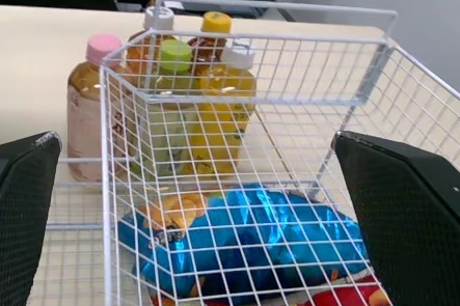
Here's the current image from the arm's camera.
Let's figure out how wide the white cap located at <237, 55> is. 2.9 centimeters wide.
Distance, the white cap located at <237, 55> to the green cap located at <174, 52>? The distance is about 5.7 centimeters.
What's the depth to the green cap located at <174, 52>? Somewhere near 34.2 centimeters.
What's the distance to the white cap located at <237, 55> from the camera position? Its depth is about 35.9 centimeters.
